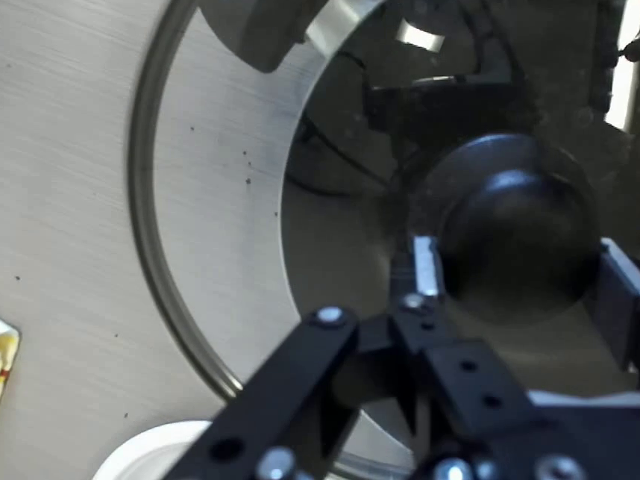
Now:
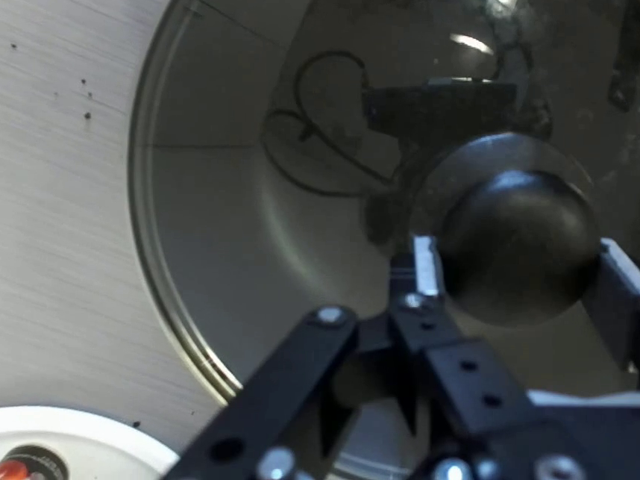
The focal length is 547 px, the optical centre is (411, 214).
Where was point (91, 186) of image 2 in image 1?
[251, 238]
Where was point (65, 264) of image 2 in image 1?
[232, 302]
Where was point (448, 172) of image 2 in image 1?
moved
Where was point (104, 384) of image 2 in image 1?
hidden
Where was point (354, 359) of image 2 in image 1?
on the gripper
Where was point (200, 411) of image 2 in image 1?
hidden
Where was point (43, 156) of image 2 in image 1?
[215, 215]
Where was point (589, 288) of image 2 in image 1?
on the gripper
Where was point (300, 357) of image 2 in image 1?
on the gripper
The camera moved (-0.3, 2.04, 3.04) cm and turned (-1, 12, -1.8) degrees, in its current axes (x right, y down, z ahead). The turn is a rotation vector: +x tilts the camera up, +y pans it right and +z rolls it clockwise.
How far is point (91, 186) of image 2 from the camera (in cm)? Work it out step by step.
Match in image 1: (251, 238)
Lens distortion: small
With the camera's turn undone = (251, 238) rotated by (1, -12, 1.8) degrees = (116, 223)
Shift in y = 223 - 186 = 37 px
Pixels from centre = 223 - 214 = 9 px
Depth = (focal length * move down - pixels from centre * move ahead) / shift = (547 * 2.04 - 9 * 3.04) / 37 = (1115.88 - 27.36) / 37 = 1088.52 / 37 = 29.4 cm
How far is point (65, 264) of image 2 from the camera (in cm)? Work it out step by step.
Match in image 1: (232, 302)
Lens distortion: small
With the camera's turn undone = (232, 302) rotated by (1, -12, 1.8) degrees = (91, 292)
Shift in y = 292 - 264 = 28 px
Pixels from centre = 292 - 214 = 78 px
Depth = (focal length * move down - pixels from centre * move ahead) / shift = (547 * 2.04 - 78 * 3.04) / 28 = (1115.88 - 237.12) / 28 = 878.76 / 28 = 31.4 cm
